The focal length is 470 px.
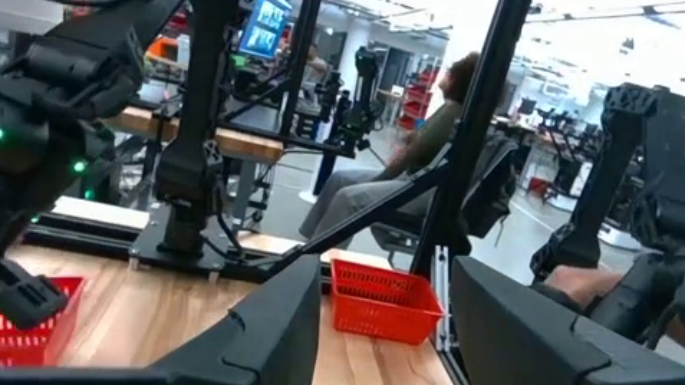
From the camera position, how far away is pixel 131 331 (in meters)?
0.521

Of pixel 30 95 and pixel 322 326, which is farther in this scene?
pixel 322 326

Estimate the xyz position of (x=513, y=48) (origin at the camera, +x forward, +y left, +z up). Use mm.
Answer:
(631, -234, 197)

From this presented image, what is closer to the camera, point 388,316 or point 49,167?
point 49,167

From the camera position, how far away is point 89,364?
457 millimetres

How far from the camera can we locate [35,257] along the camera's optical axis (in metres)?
0.612

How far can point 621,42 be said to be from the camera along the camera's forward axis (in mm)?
4615

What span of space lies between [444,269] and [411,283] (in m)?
0.055

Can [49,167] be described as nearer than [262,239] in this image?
Yes

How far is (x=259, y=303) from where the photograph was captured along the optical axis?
0.077 metres

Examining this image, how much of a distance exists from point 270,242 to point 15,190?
517 millimetres

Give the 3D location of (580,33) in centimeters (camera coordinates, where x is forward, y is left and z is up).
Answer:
(473.7, -246.2, 163.8)

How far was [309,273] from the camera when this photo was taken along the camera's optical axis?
92 millimetres

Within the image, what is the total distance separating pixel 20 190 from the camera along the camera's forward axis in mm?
305

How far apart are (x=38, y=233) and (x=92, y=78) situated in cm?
42.3

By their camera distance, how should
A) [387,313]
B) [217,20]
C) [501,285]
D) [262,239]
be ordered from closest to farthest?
1. [501,285]
2. [217,20]
3. [387,313]
4. [262,239]

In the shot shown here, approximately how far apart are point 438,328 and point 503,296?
0.624 m

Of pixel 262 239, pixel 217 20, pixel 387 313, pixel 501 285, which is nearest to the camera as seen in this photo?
pixel 501 285

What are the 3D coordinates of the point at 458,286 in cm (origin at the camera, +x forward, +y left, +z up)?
(9.5, -2.4, -1.9)

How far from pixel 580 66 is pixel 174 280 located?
5178mm

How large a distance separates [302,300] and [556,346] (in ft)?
0.131

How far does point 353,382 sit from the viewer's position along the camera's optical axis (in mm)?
533

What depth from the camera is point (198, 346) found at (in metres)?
0.063
